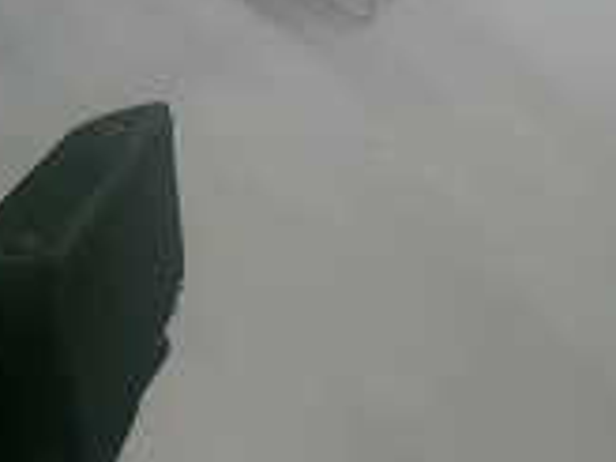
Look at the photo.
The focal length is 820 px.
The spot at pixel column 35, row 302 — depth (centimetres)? 7.2 centimetres.
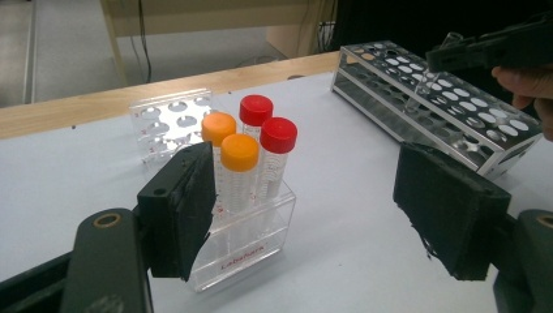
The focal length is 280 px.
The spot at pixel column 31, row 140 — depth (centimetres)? 30.4 centimetres.
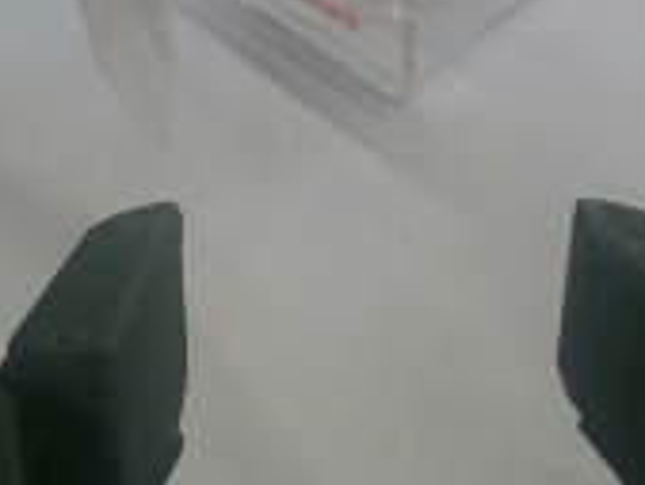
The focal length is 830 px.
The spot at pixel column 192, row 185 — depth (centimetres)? 23.8 centimetres.
